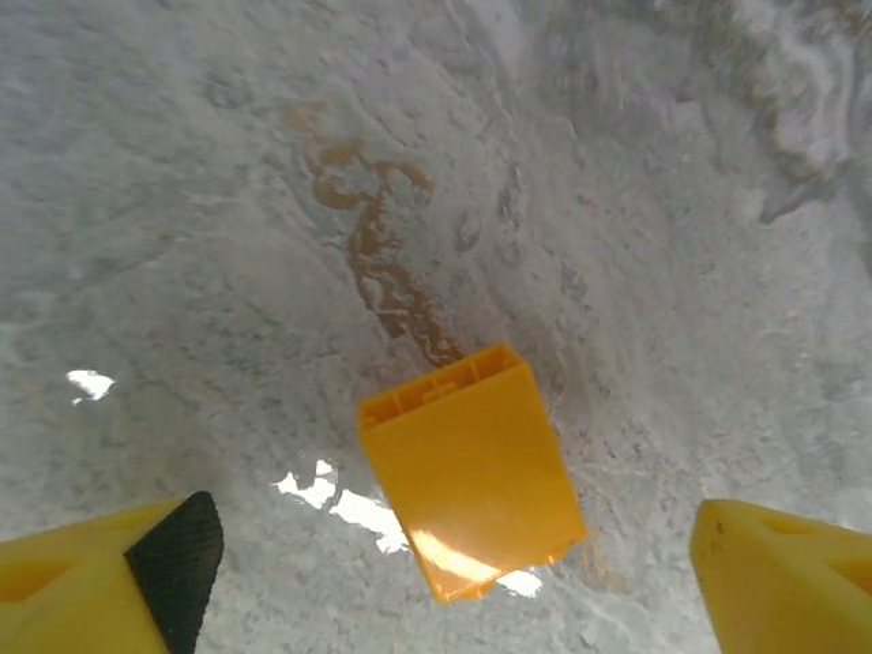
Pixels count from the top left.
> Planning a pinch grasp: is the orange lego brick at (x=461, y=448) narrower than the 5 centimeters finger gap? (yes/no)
Yes.
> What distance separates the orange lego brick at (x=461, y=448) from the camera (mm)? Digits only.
93
